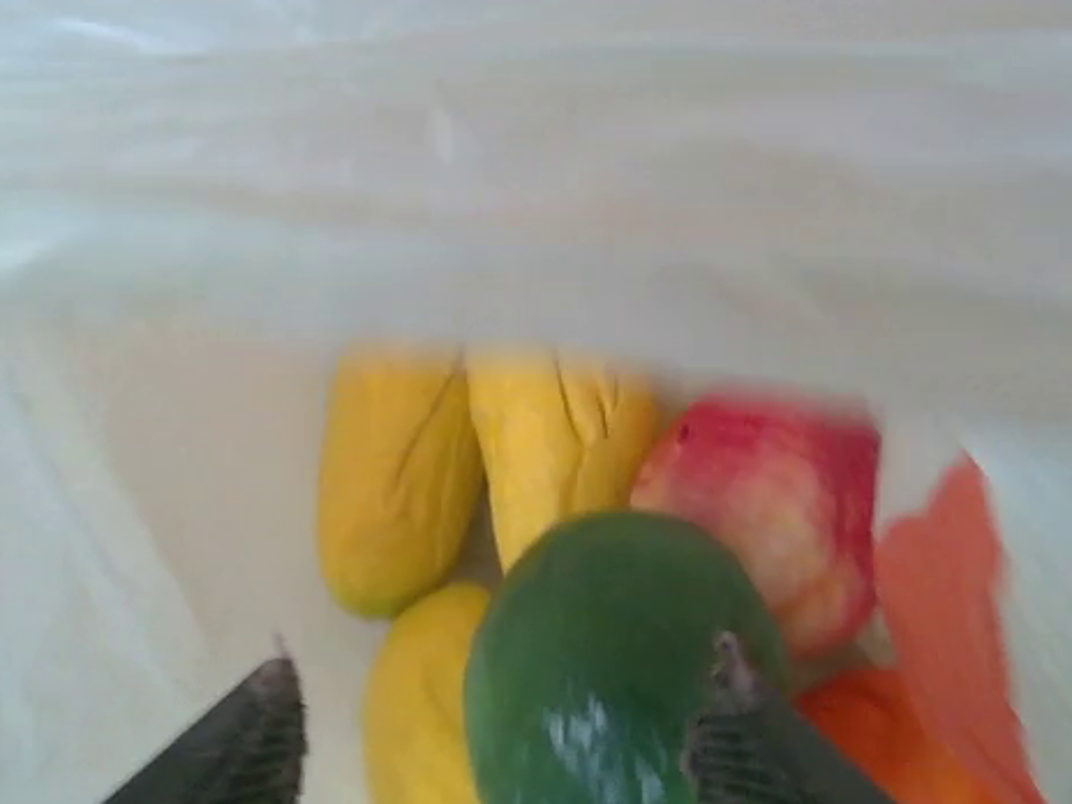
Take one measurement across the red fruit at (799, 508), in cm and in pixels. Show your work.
Real size ≈ 5.4 cm
Opposite edges: (690, 405), (870, 575)
Apparent size = √((870 − 690)² + (575 − 405)²) = 248 px
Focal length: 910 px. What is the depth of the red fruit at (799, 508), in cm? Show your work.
Depth = focal length × real size ÷ apparent size = 910 × 5.4 ÷ 248 = 19.8 cm
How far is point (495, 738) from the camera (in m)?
0.165
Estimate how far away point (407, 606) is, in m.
0.252
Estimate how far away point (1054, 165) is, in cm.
25.9
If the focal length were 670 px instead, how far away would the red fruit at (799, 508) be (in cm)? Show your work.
Depth = focal length × real size ÷ apparent size = 670 × 5.4 ÷ 248 = 14.6 cm
